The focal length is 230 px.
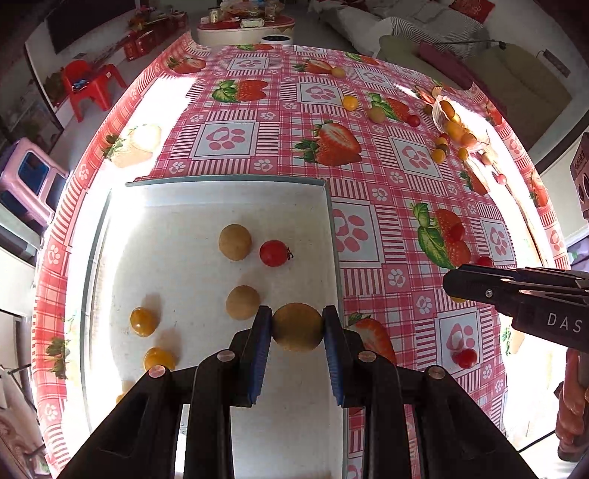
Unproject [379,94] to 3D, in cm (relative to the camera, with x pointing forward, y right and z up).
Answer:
(34.3, 15.4, 27.0)

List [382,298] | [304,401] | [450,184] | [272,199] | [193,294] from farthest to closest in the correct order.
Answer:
[450,184]
[272,199]
[382,298]
[193,294]
[304,401]

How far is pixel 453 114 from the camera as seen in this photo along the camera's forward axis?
293 millimetres

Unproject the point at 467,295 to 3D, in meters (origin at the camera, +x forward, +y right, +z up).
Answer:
(0.122, 0.119, -0.037)

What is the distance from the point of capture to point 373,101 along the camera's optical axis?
0.327 m

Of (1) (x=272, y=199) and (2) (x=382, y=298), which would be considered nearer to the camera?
(2) (x=382, y=298)

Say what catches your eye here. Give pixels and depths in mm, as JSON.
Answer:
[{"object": "shallow white tray", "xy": [183, 207], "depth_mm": 204}, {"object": "tan-green round fruit", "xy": [297, 327], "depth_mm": 104}, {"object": "round worktop", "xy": [280, 155], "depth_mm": 246}, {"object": "red tomato", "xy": [273, 253], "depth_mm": 177}]

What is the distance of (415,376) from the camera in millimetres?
63

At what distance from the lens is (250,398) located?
0.062m

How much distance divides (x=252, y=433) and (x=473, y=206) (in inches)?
14.86

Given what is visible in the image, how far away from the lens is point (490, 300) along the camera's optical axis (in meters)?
0.103

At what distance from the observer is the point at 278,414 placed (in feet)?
0.459

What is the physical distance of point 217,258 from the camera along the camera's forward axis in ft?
0.611

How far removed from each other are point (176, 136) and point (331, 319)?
0.928ft

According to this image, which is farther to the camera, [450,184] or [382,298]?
[450,184]

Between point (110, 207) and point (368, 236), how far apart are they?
25.5cm

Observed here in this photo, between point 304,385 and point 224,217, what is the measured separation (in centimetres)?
15.9

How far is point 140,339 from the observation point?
149mm
